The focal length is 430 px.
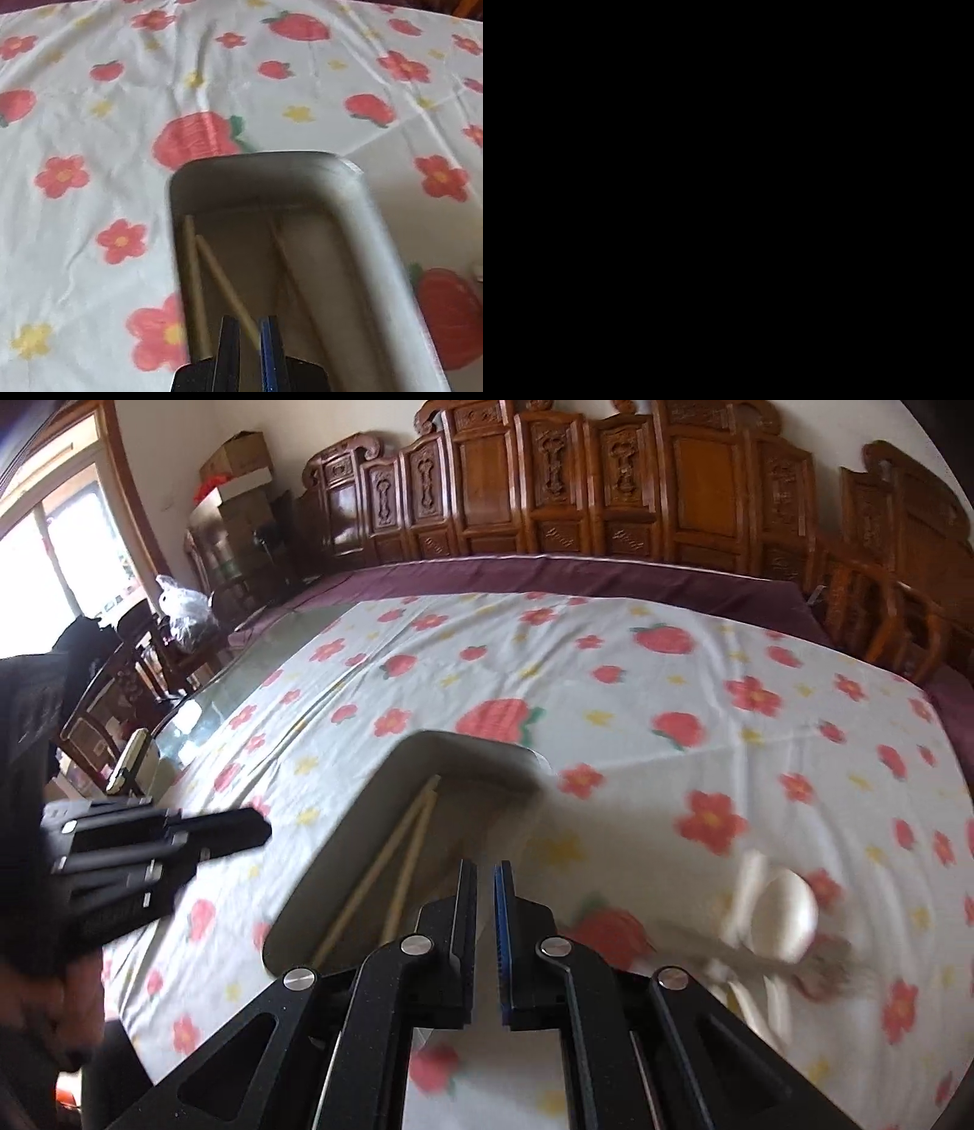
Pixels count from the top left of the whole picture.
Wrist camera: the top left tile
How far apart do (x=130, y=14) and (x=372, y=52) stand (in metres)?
0.300

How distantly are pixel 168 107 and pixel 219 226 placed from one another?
138 mm

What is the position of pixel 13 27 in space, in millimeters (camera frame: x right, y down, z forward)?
(-295, -222, 462)

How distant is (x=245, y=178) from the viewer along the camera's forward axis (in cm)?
27.7

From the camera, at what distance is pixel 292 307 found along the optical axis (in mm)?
257

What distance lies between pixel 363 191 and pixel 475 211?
145 mm

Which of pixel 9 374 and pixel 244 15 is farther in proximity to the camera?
pixel 244 15

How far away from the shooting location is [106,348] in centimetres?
23.0

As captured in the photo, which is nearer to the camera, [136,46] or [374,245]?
[374,245]

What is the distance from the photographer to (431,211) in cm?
32.3

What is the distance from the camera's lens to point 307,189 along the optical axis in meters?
0.292

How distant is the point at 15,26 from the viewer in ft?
1.518

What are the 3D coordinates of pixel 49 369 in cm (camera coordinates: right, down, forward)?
(-11.4, 10.0, 21.7)

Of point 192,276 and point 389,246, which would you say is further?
point 192,276

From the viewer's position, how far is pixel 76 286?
25.3 cm

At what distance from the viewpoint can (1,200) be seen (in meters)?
0.291

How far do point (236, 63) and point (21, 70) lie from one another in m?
0.234
